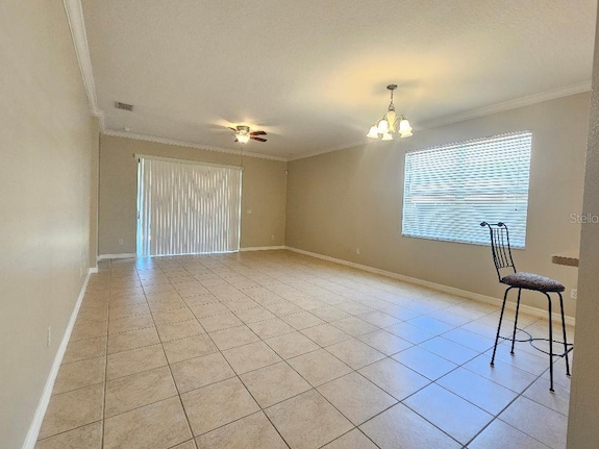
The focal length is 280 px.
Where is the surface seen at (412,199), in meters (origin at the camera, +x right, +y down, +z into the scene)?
(1.90, -0.43, 4.74)

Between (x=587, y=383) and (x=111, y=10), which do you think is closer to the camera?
(x=587, y=383)

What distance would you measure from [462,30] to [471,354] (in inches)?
105

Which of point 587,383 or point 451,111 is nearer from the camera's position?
point 587,383

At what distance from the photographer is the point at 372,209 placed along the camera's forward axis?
5.44m

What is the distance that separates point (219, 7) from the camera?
6.55ft

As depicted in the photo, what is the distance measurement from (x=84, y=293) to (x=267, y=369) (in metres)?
2.87

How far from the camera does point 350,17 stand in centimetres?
205

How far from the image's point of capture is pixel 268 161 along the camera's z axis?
7.62m

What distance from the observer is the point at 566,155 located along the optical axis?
3.15 m

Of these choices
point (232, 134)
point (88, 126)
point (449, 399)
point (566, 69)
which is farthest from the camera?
point (232, 134)

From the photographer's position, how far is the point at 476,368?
224 cm

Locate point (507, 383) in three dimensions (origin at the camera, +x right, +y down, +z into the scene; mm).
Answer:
(1491, 1139, 2056)

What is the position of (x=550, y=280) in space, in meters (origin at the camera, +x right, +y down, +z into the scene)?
(1.93, 0.43, 2.19)

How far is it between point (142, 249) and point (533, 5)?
6.80 meters

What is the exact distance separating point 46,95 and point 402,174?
15.2 ft

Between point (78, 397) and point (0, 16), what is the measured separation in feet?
6.48

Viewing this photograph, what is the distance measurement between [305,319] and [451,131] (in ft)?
11.3

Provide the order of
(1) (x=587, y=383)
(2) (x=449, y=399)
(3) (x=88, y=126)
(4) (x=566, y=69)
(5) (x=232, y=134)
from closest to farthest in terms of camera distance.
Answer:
(1) (x=587, y=383) < (2) (x=449, y=399) < (4) (x=566, y=69) < (3) (x=88, y=126) < (5) (x=232, y=134)

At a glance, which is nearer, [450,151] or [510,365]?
[510,365]

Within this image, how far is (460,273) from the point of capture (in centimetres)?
410

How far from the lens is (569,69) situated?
271 centimetres

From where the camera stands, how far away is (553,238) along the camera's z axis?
328cm
